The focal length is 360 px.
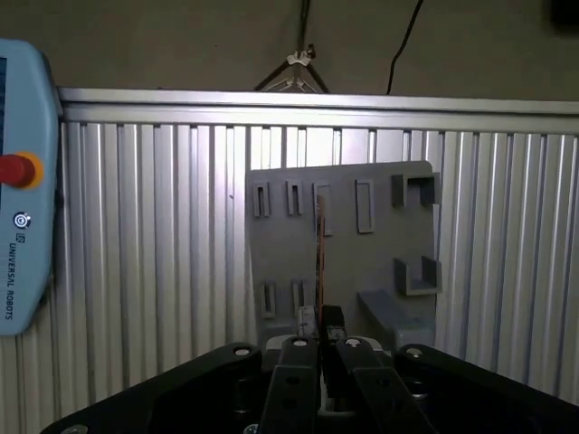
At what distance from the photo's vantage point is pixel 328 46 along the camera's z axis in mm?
1136

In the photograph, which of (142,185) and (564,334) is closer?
(142,185)

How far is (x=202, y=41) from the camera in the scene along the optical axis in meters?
1.119

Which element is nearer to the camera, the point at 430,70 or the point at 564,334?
the point at 564,334

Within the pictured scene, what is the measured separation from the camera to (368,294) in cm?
40.1

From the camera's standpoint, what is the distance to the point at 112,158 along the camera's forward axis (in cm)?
38.9

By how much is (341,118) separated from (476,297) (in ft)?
0.853

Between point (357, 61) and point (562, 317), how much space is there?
3.149ft

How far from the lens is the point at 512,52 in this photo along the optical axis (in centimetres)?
115.6

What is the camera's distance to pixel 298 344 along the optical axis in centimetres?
11.6

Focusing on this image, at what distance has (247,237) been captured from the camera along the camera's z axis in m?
0.400

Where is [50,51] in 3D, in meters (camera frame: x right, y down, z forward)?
(-0.757, -0.536, 1.116)

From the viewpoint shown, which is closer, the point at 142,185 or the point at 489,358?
the point at 142,185

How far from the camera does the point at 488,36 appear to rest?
114.7cm

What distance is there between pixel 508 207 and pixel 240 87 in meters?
0.926

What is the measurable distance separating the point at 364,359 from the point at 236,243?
1.012 ft

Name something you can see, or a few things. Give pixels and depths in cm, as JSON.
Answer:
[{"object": "red button", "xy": [23, 181], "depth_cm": 33.6}, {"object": "grey fixture plate", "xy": [371, 262], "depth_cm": 40.1}]

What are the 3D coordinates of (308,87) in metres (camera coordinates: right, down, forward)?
(0.045, -0.334, 0.892)
